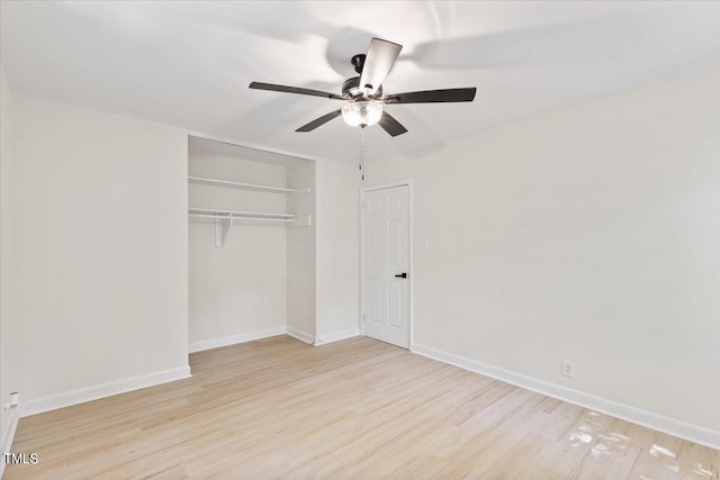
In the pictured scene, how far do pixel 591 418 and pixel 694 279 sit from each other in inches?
47.8

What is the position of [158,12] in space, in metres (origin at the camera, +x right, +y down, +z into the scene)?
(-1.00, -1.12, 1.65)

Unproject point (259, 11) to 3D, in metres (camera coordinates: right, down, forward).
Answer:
(-0.50, -1.12, 1.65)

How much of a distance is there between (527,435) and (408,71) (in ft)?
8.47

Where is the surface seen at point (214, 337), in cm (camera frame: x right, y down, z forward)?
(-182, 122, 418)

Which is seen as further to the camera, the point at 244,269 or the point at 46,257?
the point at 244,269

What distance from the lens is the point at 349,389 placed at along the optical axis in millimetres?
3012

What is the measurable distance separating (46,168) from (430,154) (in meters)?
3.50

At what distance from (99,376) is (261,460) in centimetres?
179

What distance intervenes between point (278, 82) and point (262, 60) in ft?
0.94

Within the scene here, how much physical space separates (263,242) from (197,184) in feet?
3.62

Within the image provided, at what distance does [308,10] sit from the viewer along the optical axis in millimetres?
1635

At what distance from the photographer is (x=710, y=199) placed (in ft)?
7.09

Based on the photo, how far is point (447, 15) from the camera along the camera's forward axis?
166 centimetres

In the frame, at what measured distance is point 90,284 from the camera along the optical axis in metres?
2.79

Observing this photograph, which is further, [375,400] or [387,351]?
[387,351]

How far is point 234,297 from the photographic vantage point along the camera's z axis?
436cm

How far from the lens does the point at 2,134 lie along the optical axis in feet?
7.16

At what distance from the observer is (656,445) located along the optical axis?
7.11 feet

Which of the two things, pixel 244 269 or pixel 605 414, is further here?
pixel 244 269

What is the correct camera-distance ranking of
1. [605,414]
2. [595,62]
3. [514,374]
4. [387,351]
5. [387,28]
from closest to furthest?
[387,28], [595,62], [605,414], [514,374], [387,351]

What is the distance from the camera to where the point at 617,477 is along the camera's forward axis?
189 centimetres

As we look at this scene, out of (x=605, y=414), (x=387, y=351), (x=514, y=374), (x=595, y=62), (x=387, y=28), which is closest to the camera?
(x=387, y=28)
